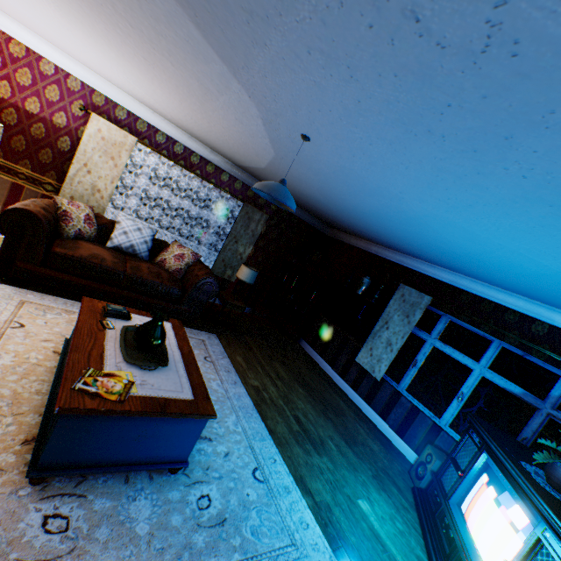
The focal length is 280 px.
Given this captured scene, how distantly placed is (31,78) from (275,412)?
6353 millimetres

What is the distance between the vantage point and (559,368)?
148 inches

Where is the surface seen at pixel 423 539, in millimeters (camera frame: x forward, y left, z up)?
(3221, -1646, -2974)

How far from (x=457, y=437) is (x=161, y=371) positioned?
4.63 metres

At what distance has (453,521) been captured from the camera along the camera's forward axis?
3092 mm

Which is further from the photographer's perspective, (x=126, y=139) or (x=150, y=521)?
(x=126, y=139)

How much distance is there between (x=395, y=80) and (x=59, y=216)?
4.91 meters

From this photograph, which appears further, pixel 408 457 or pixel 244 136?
pixel 408 457

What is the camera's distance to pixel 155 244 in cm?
557

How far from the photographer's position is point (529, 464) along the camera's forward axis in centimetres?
295

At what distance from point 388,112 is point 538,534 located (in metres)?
3.35

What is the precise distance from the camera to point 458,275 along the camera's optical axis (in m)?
5.01

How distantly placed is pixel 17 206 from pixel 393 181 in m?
4.48

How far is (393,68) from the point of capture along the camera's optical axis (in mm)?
1337

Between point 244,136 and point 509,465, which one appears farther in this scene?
point 244,136

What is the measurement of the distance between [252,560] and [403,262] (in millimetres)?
5421

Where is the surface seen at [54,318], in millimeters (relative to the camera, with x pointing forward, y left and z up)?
(3531, 2842, -480)

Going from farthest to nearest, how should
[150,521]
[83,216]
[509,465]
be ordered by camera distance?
[83,216], [509,465], [150,521]

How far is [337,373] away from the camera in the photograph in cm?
642

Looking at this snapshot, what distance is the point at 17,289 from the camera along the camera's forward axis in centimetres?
369

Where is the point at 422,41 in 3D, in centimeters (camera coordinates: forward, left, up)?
(113, -57, 96)

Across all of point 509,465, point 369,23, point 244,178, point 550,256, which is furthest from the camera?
point 244,178

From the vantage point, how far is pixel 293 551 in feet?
7.59
